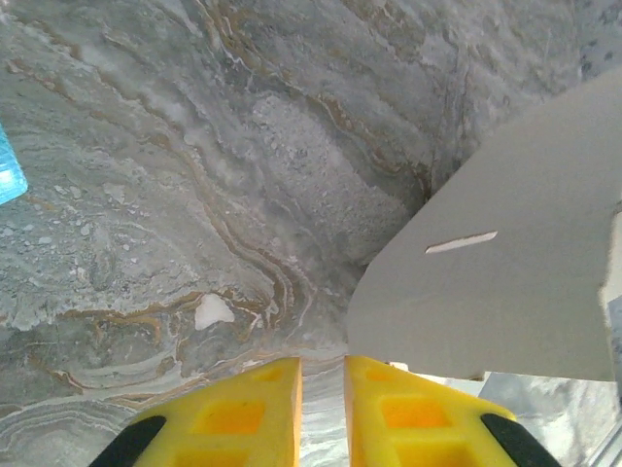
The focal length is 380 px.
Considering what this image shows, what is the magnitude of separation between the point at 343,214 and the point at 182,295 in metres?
0.118

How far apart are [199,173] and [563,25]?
56.3 cm

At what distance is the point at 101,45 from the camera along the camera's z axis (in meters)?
0.176

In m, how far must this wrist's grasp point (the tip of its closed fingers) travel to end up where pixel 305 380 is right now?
0.150

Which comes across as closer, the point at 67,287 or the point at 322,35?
the point at 67,287

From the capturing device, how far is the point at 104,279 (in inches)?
6.76

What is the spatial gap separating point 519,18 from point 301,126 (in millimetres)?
359

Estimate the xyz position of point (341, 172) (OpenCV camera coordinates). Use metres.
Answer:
(0.018, -0.042, 0.260)

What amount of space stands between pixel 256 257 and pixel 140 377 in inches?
3.27

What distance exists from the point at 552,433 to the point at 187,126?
0.489 m

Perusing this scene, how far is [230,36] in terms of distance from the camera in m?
0.216

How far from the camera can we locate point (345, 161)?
263 mm

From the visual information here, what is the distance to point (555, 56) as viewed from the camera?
0.489 meters

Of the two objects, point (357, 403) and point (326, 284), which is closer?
point (357, 403)

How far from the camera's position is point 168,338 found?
0.612 ft

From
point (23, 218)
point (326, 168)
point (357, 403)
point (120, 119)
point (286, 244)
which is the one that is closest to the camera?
point (357, 403)

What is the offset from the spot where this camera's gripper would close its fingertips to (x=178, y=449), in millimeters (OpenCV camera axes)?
(-22, -3, -36)

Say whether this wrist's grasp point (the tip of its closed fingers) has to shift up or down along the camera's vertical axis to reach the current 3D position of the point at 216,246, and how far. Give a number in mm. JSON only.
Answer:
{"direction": "up", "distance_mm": 28}

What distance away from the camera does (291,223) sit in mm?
233

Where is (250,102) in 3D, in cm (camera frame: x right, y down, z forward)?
(-3.8, -7.6, 22.1)

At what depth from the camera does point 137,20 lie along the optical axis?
7.34 inches

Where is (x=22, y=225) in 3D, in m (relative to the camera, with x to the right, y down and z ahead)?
(-0.120, -0.004, 0.155)

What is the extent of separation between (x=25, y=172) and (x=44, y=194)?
0.011 metres

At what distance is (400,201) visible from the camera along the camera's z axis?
0.294 m

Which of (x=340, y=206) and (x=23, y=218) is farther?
(x=340, y=206)

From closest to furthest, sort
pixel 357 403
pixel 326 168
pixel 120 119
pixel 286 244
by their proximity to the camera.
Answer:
1. pixel 357 403
2. pixel 120 119
3. pixel 286 244
4. pixel 326 168

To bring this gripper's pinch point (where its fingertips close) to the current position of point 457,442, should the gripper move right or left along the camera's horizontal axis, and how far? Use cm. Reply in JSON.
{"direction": "right", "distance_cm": 2.0}
